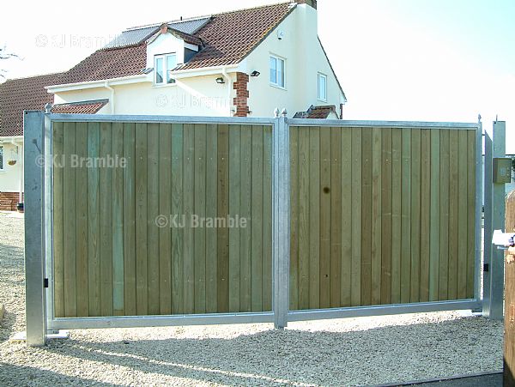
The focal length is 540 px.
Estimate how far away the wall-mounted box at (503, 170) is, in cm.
582.4
